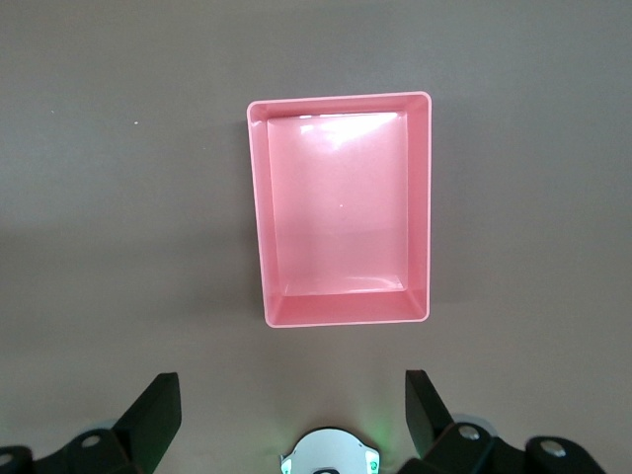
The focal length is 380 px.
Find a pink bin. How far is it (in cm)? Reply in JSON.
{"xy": [341, 163], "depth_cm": 60.7}
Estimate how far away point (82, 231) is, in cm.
64.2
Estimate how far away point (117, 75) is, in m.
0.584
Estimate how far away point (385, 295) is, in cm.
64.4
